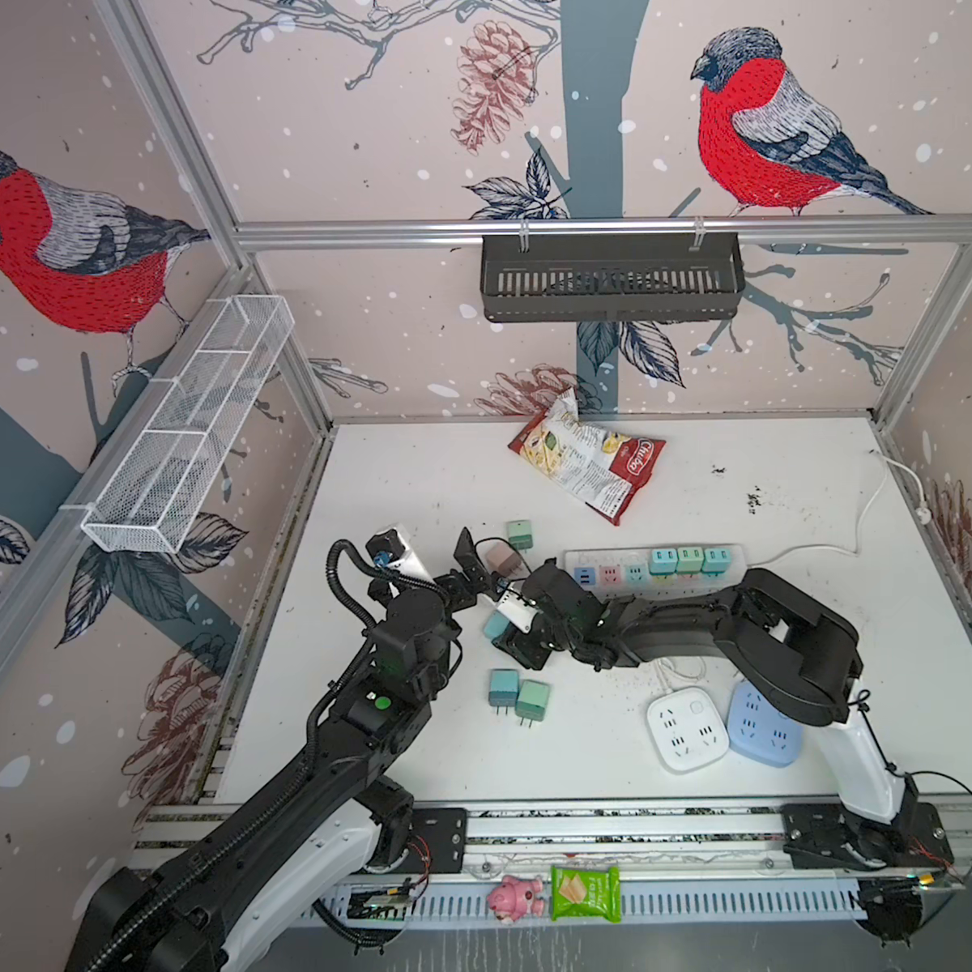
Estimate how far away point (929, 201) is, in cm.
92.4
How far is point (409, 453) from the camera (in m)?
1.186
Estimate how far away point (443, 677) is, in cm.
63.9
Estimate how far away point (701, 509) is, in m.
1.081
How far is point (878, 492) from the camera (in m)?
1.039
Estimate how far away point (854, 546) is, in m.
1.031
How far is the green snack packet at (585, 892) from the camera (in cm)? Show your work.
Opposite edges: (547, 889), (623, 895)
Actual size ≈ 9.1 cm
Size in pixels = √((623 − 547)² + (895 − 889)²) = 76 px
Focal length ≈ 590 px
Distance from the camera = focal length × actual size ÷ size in pixels = 590 × 9.1 ÷ 76 = 70.6 cm
